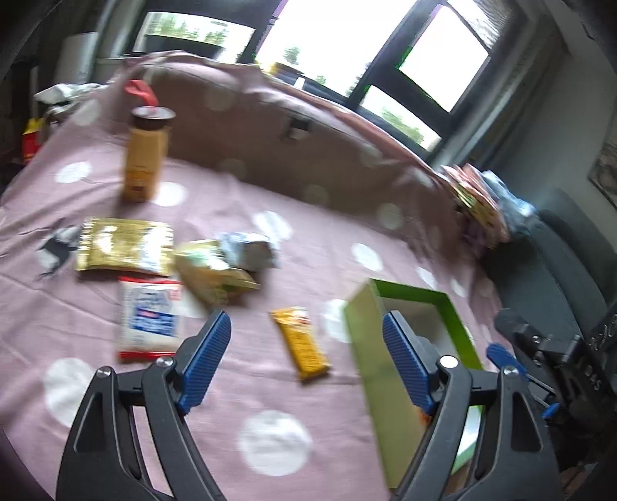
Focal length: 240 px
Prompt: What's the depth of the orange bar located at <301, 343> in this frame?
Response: Estimated at 25.1 cm.

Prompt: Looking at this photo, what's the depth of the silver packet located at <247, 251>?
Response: I'd estimate 27.5 cm.

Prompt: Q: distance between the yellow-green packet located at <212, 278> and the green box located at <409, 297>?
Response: 28.8 cm or so.

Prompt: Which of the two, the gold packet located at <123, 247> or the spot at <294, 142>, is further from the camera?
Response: The spot at <294, 142>, by depth.

